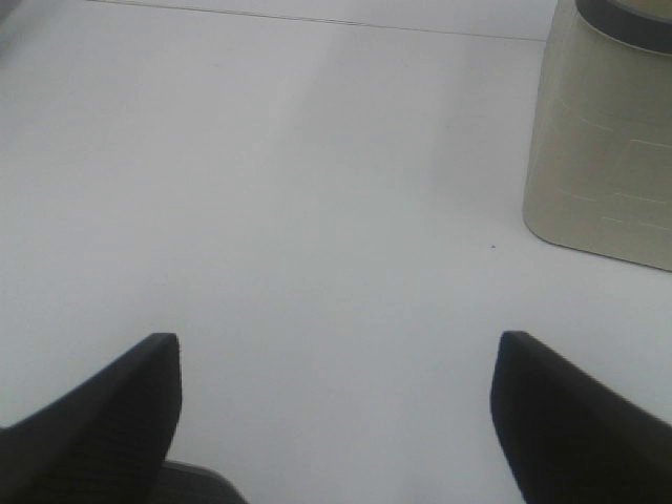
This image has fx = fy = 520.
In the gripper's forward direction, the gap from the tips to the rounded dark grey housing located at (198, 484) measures 15 centimetres.
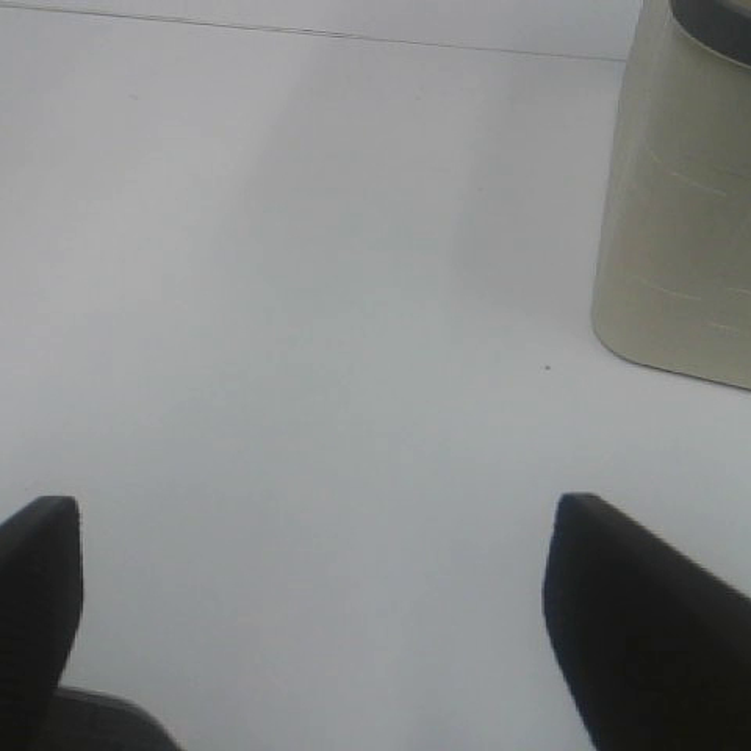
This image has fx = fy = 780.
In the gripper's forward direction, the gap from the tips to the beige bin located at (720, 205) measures 26 centimetres.
